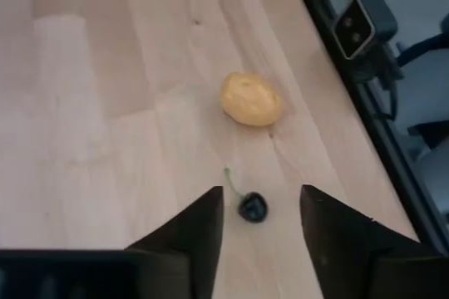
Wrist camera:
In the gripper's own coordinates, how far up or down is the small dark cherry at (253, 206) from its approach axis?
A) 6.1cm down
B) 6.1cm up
A) 6.1cm down
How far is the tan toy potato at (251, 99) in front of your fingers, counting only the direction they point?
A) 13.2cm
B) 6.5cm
A) 13.2cm
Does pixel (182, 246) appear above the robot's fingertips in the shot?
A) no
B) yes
A) no
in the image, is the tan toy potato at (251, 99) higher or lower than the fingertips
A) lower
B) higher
B) higher
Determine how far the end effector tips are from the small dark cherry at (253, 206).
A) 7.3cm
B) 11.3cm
B) 11.3cm
